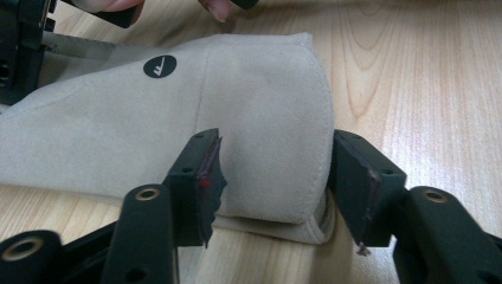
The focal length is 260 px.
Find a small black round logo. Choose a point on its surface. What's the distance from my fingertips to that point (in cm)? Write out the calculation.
Where the fingertips would meet: pixel (273, 159), depth: about 11.4 cm
Small black round logo: pixel (159, 68), depth: about 10.4 cm
Forward = object depth - fingertip depth = 10.4 - 11.4 = -1.0 cm
Right of the fingertips: about -4.7 cm
Down from the fingertips: about -3.7 cm
Straight-line distance = sqrt(forward^2 + right^2 + down^2) = sqrt((-1.0)^2 + (-4.7)^2 + (-3.7)^2) = 6.1 cm
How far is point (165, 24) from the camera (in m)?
0.184
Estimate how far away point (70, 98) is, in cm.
10.2
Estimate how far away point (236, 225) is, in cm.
10.5
